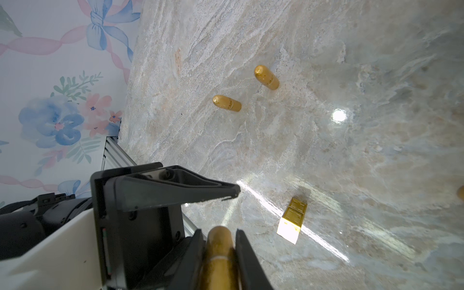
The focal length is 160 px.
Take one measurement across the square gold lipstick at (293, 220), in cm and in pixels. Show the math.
Physical size ≈ 2.5 cm
Edge pixels: (282, 216), (302, 224)
Size in the image = √((302 − 282)² + (224 − 216)²) = 22 px
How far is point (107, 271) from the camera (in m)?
0.11
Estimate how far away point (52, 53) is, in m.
0.40
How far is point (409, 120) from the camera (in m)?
0.19
